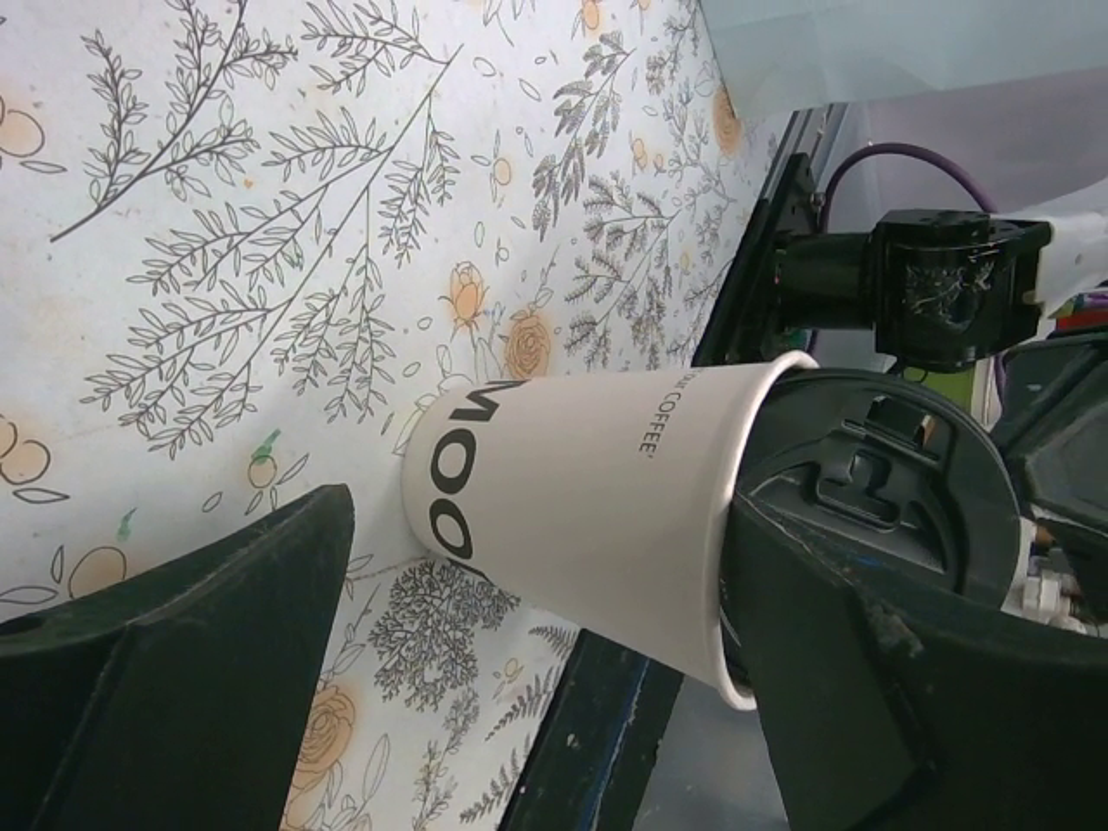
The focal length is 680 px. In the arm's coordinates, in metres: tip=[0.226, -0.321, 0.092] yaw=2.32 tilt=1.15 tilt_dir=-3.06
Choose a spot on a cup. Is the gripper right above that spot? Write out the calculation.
Cup: pixel (575, 489)
Where the gripper would land: (534, 503)
Offset right in the picture ≈ 0.008 m
Offset up in the picture ≈ 0.002 m
Picture right, in the arm's axes = (cos(yaw), sin(yaw)) = (cos(2.32), sin(2.32)) = (-0.681, 0.732)
Picture up, in the arm's axes = (-sin(yaw), cos(yaw)) = (-0.732, -0.681)
Move = offset right × picture right + offset up × picture up = 0.008 × (-0.681, 0.732) + 0.002 × (-0.732, -0.681) = (-0.007, 0.004) m
Goal = tip + move = (0.226, -0.321) + (-0.007, 0.004) = (0.219, -0.317) m
Distance to move = √((-0.007)² + 0.004²) = 0.008 m
Lined up (within 0.02 m)? 0.008 < 0.02, so yes
